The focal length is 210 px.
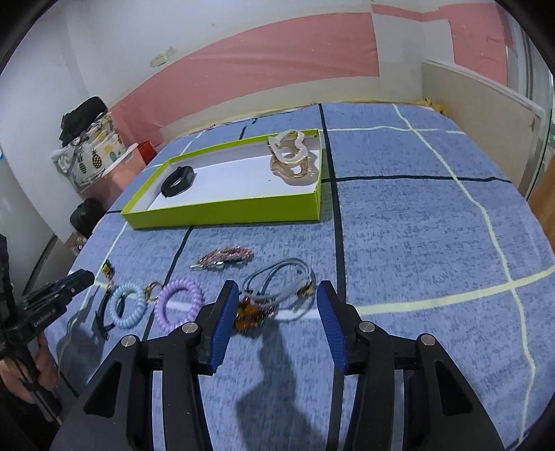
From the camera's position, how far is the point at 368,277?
147 millimetres

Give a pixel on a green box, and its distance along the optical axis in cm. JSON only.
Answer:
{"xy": [225, 213], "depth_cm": 21.1}

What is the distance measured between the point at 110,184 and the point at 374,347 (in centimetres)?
158.9

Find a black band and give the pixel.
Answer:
(178, 181)

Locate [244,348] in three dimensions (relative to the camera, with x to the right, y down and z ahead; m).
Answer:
(-0.022, 0.080, 0.132)

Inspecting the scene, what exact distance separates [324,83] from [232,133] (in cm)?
105.6

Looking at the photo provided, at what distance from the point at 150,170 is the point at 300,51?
1.165 m

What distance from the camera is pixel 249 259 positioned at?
186 mm

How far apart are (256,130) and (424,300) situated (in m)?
0.393

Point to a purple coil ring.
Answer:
(179,304)

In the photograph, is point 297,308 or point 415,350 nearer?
point 415,350

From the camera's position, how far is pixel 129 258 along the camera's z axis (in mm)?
230

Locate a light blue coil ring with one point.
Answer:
(128, 305)

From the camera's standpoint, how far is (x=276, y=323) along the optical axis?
5.53 inches

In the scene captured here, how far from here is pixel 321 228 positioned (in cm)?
19.0

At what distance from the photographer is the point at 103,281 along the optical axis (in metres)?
0.214

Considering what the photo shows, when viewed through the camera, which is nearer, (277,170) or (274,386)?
(274,386)

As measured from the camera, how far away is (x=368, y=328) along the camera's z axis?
0.073 metres

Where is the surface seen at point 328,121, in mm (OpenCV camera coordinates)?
(99, -211, 357)

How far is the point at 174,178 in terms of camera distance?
32.5 centimetres

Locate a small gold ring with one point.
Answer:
[151,287]

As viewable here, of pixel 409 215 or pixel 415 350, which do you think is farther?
pixel 409 215

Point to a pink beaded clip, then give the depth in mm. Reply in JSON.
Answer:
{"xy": [225, 258], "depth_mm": 187}
